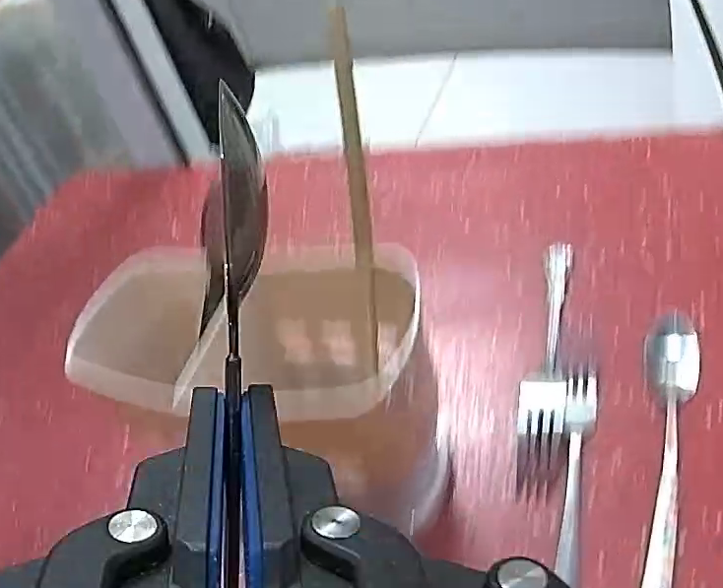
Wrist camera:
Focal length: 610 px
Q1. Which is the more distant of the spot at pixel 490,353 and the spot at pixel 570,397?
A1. the spot at pixel 490,353

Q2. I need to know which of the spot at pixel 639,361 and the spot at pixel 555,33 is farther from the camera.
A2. the spot at pixel 555,33

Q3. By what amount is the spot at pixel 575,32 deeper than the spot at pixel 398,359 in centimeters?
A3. roughly 149.1 cm

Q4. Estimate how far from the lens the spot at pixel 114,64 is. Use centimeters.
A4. roughly 58.2 cm

